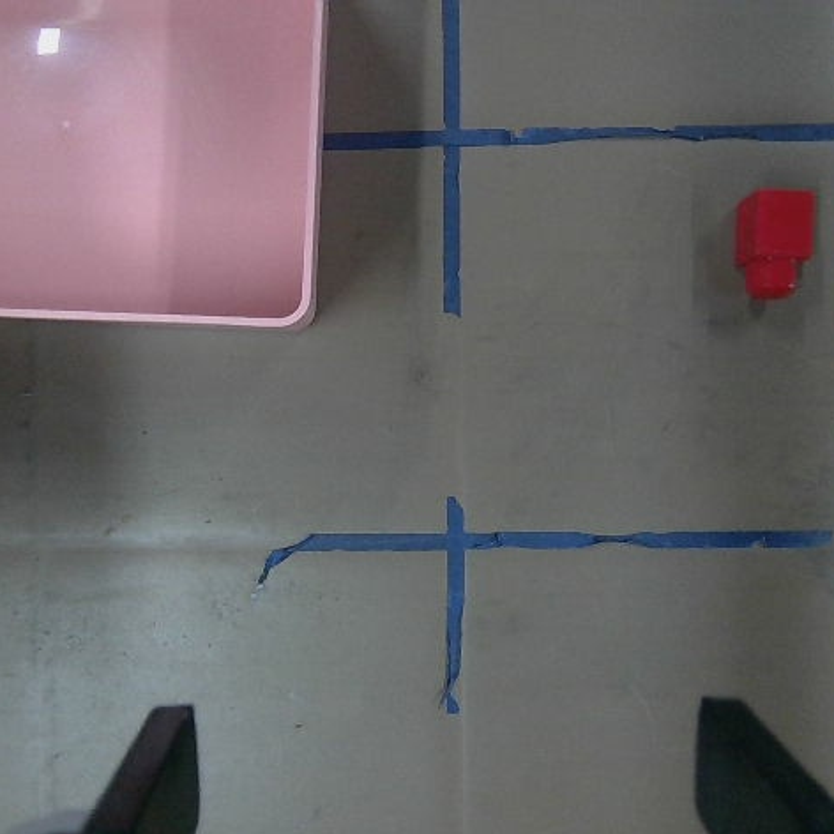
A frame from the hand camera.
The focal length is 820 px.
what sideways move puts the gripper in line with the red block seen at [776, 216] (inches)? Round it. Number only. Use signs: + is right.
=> +8
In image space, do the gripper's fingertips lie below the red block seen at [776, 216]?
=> yes
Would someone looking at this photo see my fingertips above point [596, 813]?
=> yes
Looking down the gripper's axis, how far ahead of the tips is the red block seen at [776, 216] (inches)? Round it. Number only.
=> 12
